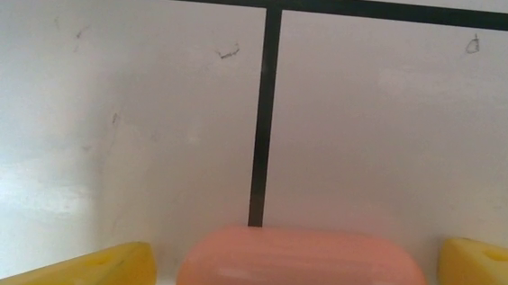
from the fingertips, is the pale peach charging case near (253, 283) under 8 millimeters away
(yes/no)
No

